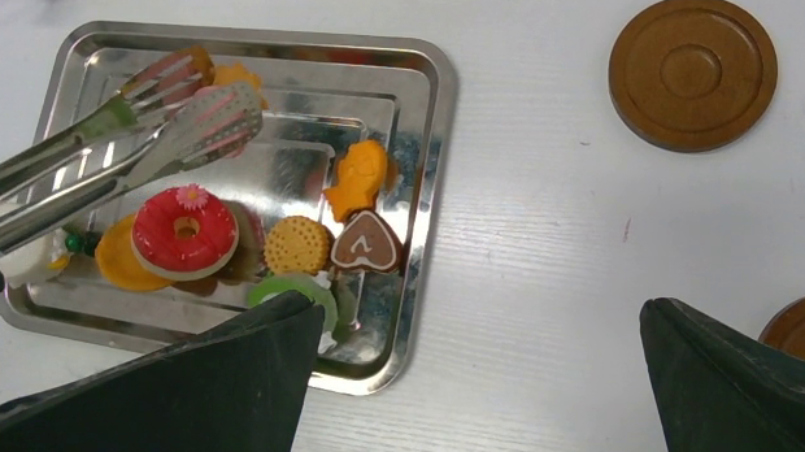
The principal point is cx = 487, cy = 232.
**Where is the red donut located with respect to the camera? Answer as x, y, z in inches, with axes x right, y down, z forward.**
(-8.7, -0.1, 15.8)

